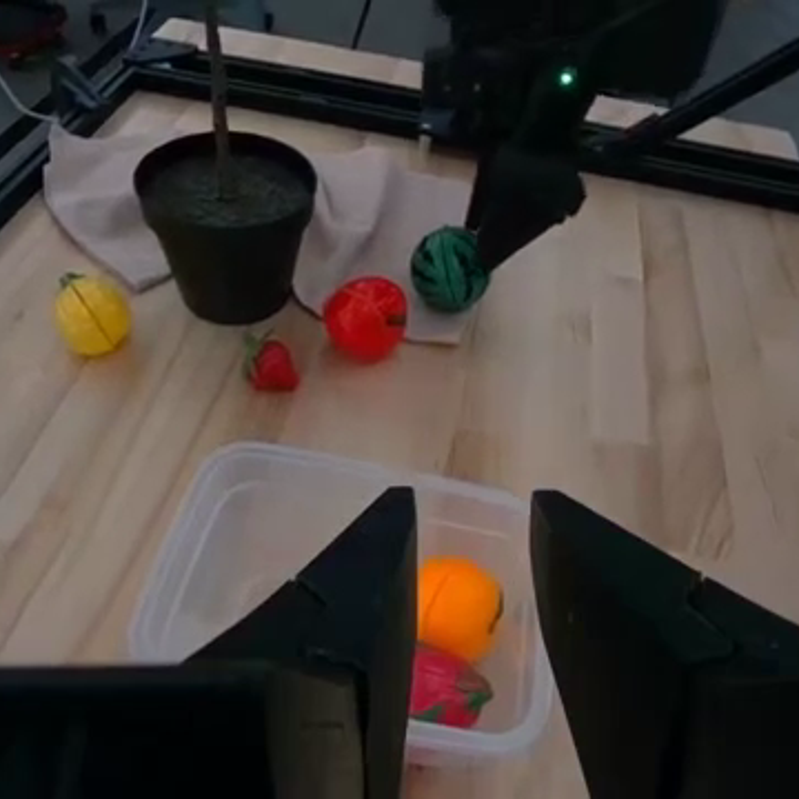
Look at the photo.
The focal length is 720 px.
(1) Which half of the frame is the worse place to drop a tool that must not touch the dark pot seen at (231, 258), left or right?
[A] right
[B] left
Solution: B
(2) After turning the printed photo 180 degrees, which side of the strawberry seen at (269, 369) is the orange fruit seen at (458, 589) on, left or right?
[A] left
[B] right
Solution: A
(3) Cutting a strip off one side of this photo to lose the strawberry seen at (269, 369) but keep the orange fruit seen at (458, 589), which side should I cut, left or right?
[A] right
[B] left
Solution: B
(4) Trimming the image from the bottom edge upward, which of the orange fruit seen at (458, 589) or the strawberry seen at (269, 369) stays visible longer?
[A] the orange fruit
[B] the strawberry
Solution: B
(5) If the dark pot seen at (231, 258) gets towed away from the middle of the image, which side goes last, left or right?
[A] right
[B] left
Solution: A
